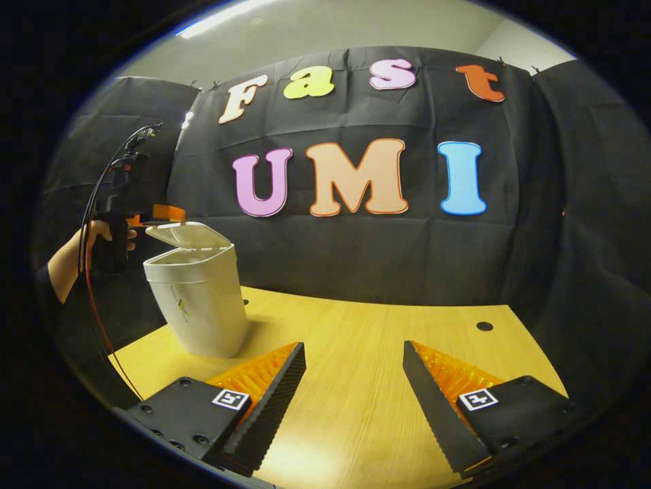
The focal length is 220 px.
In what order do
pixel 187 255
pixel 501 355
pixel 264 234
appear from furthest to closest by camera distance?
pixel 264 234
pixel 187 255
pixel 501 355

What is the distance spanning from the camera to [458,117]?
60.3 centimetres

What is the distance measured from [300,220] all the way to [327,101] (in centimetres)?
57.6

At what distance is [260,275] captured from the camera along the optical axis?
93.2 centimetres

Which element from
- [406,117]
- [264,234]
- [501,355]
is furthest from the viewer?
[264,234]

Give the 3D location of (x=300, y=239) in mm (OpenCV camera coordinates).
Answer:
(-96, -24, 850)

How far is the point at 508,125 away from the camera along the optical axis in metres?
0.533

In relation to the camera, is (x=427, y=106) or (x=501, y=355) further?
(x=427, y=106)

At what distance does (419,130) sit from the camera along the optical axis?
2.159ft

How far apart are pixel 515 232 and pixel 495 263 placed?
15.6 cm

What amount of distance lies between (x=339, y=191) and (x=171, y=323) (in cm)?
70.0

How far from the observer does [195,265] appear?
0.379 metres

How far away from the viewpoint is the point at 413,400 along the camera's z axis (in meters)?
0.282

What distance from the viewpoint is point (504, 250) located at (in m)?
0.616

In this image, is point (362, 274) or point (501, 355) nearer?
point (501, 355)

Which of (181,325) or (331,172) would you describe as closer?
(181,325)

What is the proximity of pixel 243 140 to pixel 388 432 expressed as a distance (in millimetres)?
1191

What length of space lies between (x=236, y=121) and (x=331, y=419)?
49.96 inches

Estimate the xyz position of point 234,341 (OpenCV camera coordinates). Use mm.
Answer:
(-233, 260, 468)

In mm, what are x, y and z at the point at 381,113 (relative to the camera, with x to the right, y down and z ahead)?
(187, -567, 689)

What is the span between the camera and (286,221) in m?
0.856

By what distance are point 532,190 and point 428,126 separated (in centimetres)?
48.1

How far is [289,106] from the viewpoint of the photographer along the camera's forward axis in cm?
79.4
